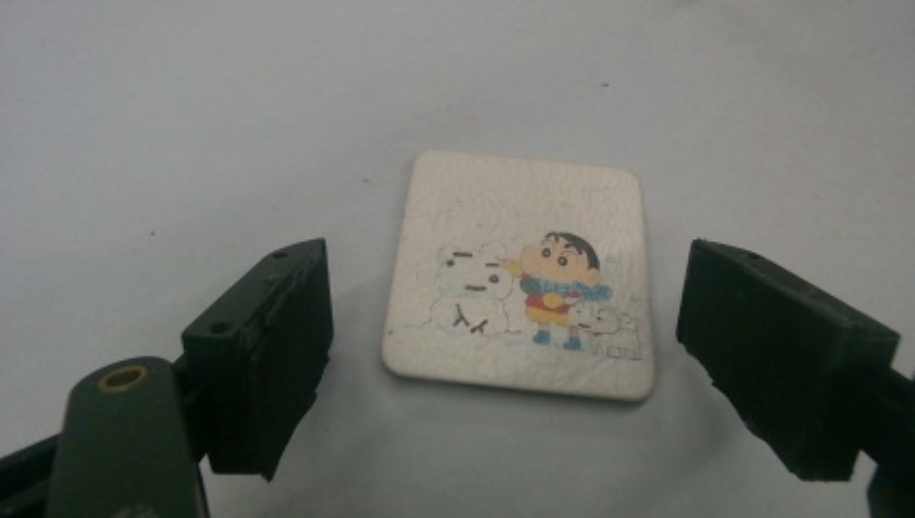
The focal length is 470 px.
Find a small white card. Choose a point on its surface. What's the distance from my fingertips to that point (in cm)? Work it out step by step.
Where the fingertips would meet: pixel (497, 290), depth ≈ 11.4 cm
Small white card: pixel (516, 281), depth ≈ 10.6 cm
Ahead = object depth - fingertip depth = 10.6 - 11.4 = -0.8 cm
Right of the fingertips ≈ 0.4 cm
Down from the fingertips ≈ -0.2 cm
Straight-line distance = √(ahead² + right² + down²) = √((-0.8)² + 0.4² + (-0.2)²) = 0.9 cm
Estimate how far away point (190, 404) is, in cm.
5.8
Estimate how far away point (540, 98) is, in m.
0.136
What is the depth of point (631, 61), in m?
0.142
